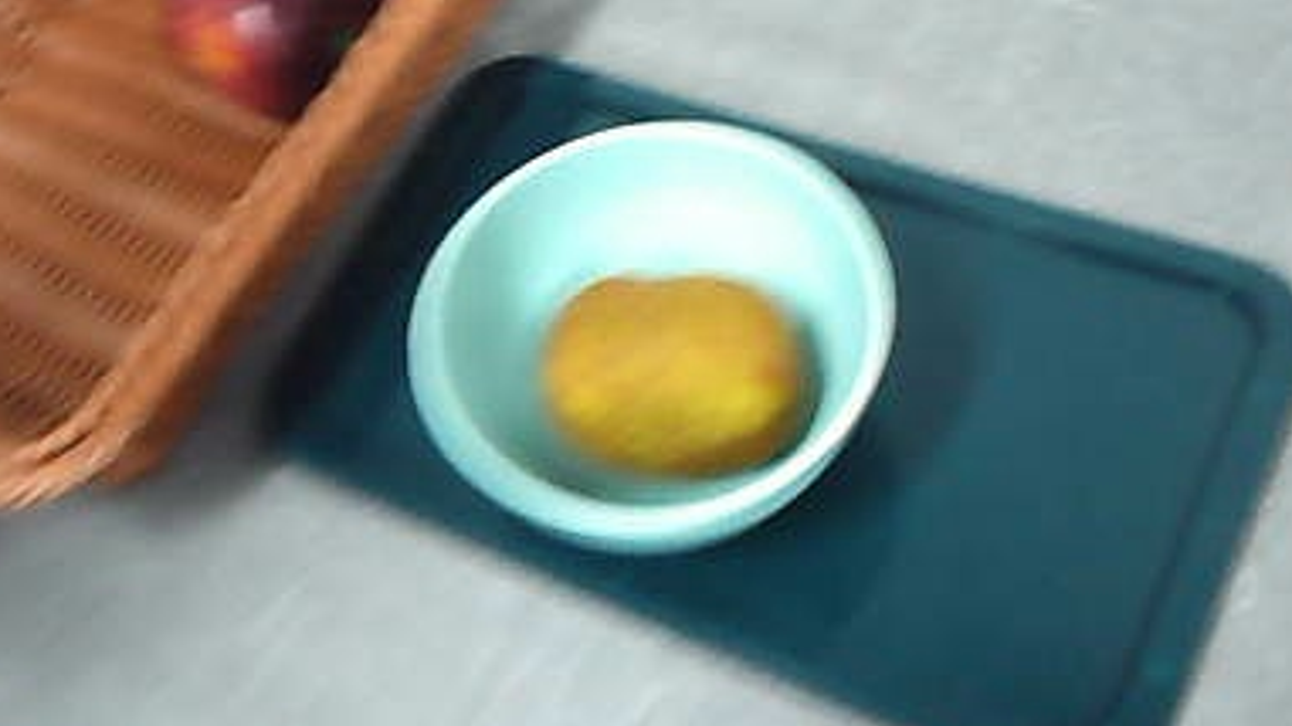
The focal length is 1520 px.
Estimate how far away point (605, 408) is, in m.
0.402
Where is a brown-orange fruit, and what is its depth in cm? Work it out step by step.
Location: (673, 368)
Opposite edges: (540, 378), (808, 378)
Apparent size = 808 − 540 = 268 px
Real size ≈ 7.2 cm
Depth = focal length × real size ÷ apparent size = 1520 × 7.2 ÷ 268 = 40.8 cm
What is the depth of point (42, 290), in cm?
49.8
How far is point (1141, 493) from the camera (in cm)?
40.2
